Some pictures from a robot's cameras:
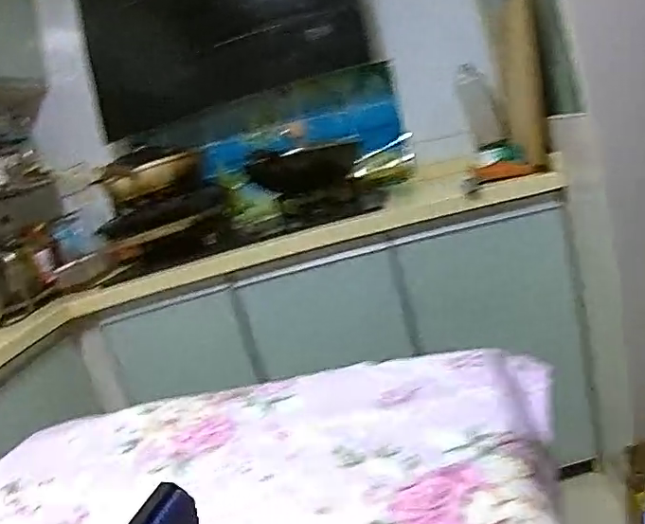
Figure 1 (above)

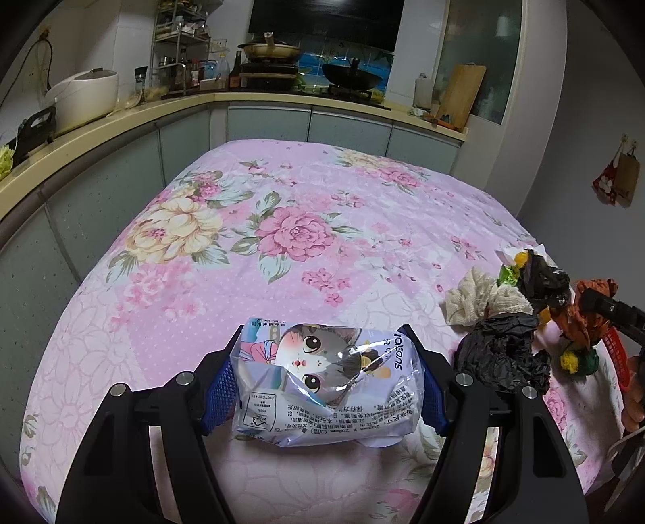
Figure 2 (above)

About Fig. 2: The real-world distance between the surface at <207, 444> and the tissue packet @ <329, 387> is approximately 0.08 metres.
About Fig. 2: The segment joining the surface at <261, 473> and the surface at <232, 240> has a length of 0.18 metres.
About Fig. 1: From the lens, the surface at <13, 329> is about 1.23 metres away.
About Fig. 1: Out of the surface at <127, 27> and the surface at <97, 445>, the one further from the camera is the surface at <127, 27>.
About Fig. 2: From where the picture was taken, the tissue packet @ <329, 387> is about 0.08 metres away.
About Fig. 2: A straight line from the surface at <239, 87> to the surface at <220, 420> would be 1.47 metres long.
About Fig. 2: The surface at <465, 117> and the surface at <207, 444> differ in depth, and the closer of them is the surface at <207, 444>.
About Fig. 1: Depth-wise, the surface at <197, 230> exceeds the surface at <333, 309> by 0.23 metres.
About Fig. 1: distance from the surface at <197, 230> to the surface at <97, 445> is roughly 0.91 metres
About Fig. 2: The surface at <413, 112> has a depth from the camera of 1.26 metres.
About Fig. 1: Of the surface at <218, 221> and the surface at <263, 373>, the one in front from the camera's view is the surface at <263, 373>.
